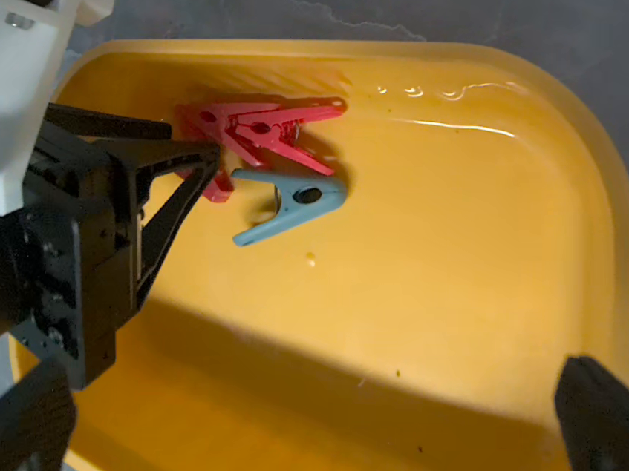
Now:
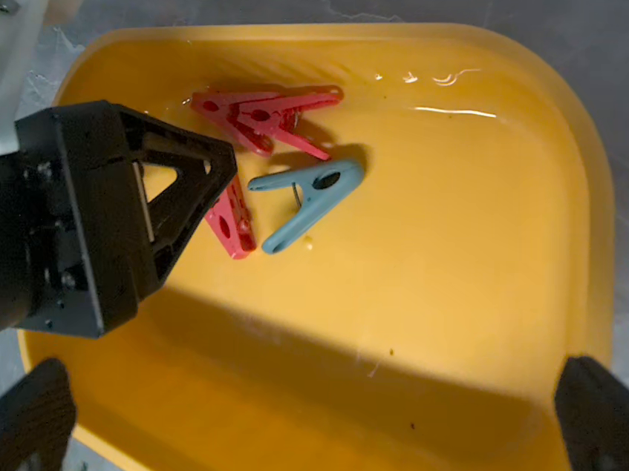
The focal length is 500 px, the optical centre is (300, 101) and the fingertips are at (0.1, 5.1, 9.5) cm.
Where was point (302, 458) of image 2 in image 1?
out of view
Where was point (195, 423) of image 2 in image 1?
[190, 445]
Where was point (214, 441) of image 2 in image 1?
[210, 465]
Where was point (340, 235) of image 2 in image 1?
[340, 249]
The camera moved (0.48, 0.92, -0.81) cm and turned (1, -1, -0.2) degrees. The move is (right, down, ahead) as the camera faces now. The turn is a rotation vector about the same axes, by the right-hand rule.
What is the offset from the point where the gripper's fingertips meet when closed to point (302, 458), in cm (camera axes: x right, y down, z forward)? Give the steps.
In image 1: out of view, so can't triangulate
Estimated depth ≈ 19.3 cm
Right of the camera ≈ 0.0 cm
Down from the camera ≈ 12.9 cm
From the fingertips = (right, down, depth) - fingertips = (0.0, 12.9, 19.3) - (0.1, 5.1, 9.5) = (-0.1, 7.8, 9.8) cm
If I closed now, would that point be between the fingertips? no
